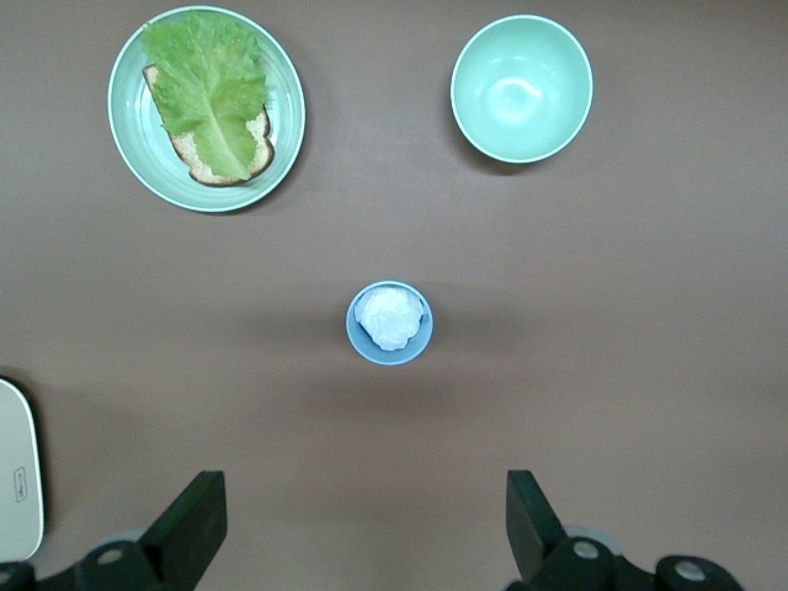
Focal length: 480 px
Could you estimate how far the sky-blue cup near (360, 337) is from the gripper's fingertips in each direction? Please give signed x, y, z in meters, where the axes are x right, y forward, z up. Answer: [-0.029, 0.332, 0.024]
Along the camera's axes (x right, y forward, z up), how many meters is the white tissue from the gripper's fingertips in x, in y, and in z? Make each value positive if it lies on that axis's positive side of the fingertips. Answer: [0.002, 0.327, 0.049]
